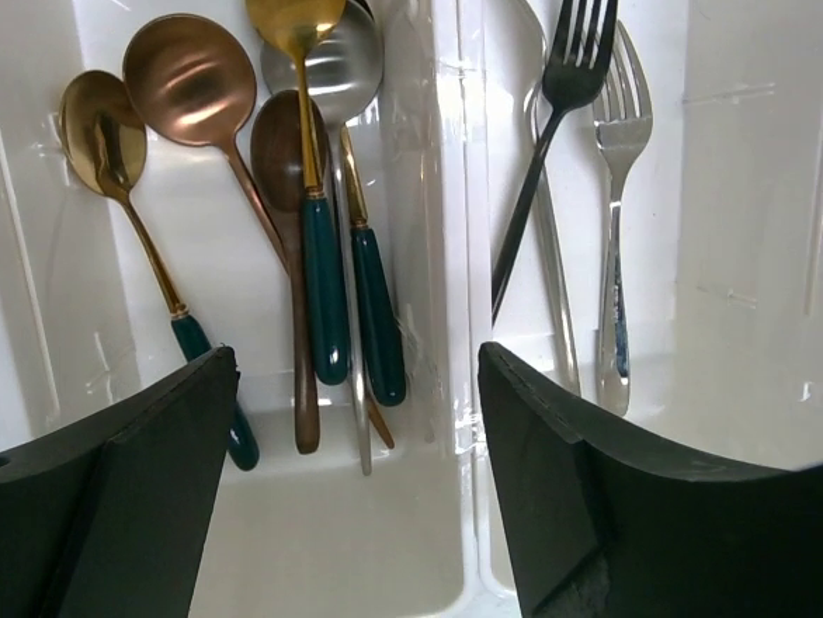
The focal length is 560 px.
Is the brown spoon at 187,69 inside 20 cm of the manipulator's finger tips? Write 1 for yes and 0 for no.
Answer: 1
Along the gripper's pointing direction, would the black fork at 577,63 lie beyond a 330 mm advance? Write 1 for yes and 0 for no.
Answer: 0
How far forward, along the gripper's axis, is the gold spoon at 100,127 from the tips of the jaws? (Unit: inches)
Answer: 3.9 in
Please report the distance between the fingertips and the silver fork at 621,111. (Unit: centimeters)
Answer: 18.4 cm
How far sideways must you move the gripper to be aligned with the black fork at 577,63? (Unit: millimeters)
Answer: right by 91 mm
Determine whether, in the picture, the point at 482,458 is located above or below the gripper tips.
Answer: below
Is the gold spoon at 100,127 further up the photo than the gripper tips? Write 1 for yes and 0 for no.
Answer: 1
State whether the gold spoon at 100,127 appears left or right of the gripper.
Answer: left
